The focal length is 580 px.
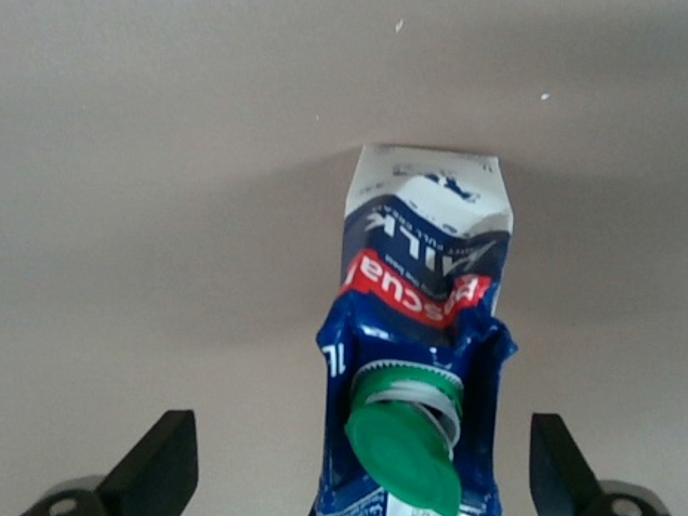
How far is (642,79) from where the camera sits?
0.927 ft

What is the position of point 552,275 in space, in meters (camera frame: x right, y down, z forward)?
(0.126, 0.010, 0.337)

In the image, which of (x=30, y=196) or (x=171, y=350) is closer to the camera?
(x=30, y=196)

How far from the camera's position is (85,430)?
0.43 metres

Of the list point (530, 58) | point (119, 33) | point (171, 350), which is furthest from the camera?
point (171, 350)

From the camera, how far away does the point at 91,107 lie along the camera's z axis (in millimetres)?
326

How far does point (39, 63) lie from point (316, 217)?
170 millimetres

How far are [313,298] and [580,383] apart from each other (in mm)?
184

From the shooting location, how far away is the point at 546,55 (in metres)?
0.28

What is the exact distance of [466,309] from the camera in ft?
0.54

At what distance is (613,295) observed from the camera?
0.34 meters

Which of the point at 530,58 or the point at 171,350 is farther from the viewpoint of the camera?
the point at 171,350

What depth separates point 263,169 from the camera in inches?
12.99

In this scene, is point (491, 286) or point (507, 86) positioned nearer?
point (491, 286)

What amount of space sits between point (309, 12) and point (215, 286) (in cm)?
17.4

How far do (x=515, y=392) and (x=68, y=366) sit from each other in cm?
30.0

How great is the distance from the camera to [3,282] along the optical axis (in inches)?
15.10

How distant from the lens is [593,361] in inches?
14.23

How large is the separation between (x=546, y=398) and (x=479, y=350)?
0.25m

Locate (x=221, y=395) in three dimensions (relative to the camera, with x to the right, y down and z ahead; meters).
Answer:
(-0.082, 0.093, 0.406)

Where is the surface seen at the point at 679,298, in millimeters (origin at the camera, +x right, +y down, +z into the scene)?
(206, 25, 335)

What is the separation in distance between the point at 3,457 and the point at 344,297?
40.5 centimetres

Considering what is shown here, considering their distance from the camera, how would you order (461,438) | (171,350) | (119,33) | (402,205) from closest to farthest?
(461,438) → (402,205) → (119,33) → (171,350)
